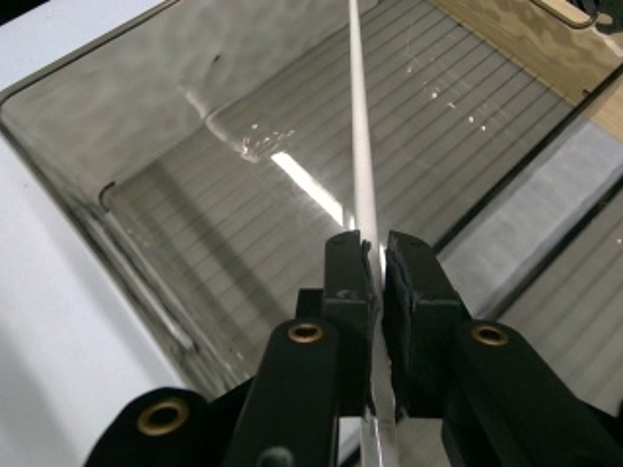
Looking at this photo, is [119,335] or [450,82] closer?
[119,335]

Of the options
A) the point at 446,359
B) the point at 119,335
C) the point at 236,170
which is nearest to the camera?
the point at 446,359

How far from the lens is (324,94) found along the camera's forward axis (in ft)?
0.828

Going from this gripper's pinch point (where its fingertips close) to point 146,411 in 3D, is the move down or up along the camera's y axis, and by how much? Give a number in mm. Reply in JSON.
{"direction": "down", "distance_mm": 17}

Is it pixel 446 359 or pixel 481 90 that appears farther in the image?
pixel 481 90

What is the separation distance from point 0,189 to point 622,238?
1.102 ft

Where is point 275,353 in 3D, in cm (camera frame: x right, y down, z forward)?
(-0.5, 1.8, 6.4)

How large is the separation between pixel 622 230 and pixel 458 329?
197 mm

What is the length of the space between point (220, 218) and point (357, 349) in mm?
164

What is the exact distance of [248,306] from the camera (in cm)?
20.9

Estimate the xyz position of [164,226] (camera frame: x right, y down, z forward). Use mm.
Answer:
(-77, -4, 228)

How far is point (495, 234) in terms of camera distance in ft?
0.706

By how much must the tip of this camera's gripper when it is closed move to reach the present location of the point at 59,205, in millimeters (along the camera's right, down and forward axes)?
(-100, -16, 37)

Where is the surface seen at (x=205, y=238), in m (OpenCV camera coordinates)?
(-0.055, 0.003, 0.224)

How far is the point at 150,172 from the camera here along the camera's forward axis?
0.240m

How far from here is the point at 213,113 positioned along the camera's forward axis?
0.250 m

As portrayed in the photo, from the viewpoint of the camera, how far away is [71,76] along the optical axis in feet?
0.590

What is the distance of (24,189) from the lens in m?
0.243

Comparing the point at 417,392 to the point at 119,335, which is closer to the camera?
the point at 417,392

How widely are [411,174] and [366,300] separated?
0.169 metres

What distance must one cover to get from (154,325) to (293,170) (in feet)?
0.407

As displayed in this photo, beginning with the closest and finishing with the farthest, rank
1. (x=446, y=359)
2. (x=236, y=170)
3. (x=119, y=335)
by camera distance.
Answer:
(x=446, y=359)
(x=119, y=335)
(x=236, y=170)

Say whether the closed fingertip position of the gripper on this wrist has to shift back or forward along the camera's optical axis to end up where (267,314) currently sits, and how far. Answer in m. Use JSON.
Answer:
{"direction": "forward", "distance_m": 0.095}

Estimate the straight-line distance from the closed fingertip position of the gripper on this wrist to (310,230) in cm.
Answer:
11.1

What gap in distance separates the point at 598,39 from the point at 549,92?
0.035 metres

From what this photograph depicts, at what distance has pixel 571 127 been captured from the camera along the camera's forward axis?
0.774 feet

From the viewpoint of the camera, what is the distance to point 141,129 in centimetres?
22.5
